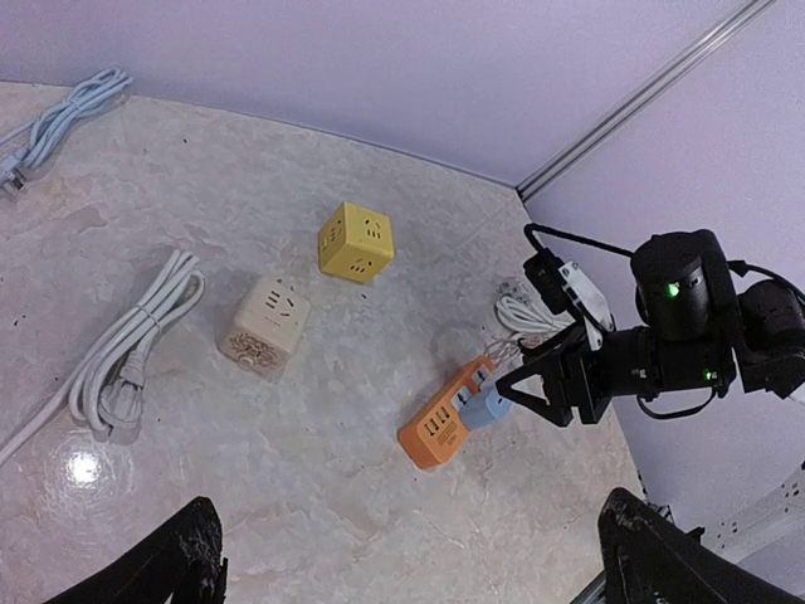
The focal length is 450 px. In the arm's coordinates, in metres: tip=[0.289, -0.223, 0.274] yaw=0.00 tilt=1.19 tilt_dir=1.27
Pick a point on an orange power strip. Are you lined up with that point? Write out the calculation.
Orange power strip: at (434, 434)
Going straight down, the gripper lands at: (193, 549)
Gap right in the picture ≈ 0.205 m
Gap up in the picture ≈ 0.130 m
Picture right, in the arm's axes = (cos(yaw), sin(yaw)) = (cos(0.00), sin(0.00)) = (1.000, 0.000)
Picture up, in the arm's axes = (-sin(yaw), cos(yaw)) = (0.000, 1.000)
Move = gap right × picture right + gap up × picture up = 0.205 × (1.000, 0.000) + 0.130 × (0.000, 1.000) = (0.205, 0.130) m
New position = tip + move = (0.289, -0.223) + (0.205, 0.130) = (0.494, -0.093) m
Length of the move = √(0.205² + 0.130²) = 0.243 m
Lined up (within 0.02 m)? 0.243 ≥ 0.02, so no
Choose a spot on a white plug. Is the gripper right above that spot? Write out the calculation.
White plug: at (260, 336)
Going straight down, the gripper lands at: (193, 549)
Gap right in the picture ≈ 0.015 m
Gap up in the picture ≈ 0.162 m
Picture right, in the arm's axes = (cos(yaw), sin(yaw)) = (cos(0.00), sin(0.00)) = (1.000, 0.000)
Picture up, in the arm's axes = (-sin(yaw), cos(yaw)) = (0.000, 1.000)
Move = gap right × picture right + gap up × picture up = 0.015 × (1.000, 0.000) + 0.162 × (0.000, 1.000) = (0.015, 0.162) m
New position = tip + move = (0.289, -0.223) + (0.015, 0.162) = (0.304, -0.061) m
Length of the move = √(0.015² + 0.162²) = 0.163 m
Lined up (within 0.02 m)? 0.163 ≥ 0.02, so no
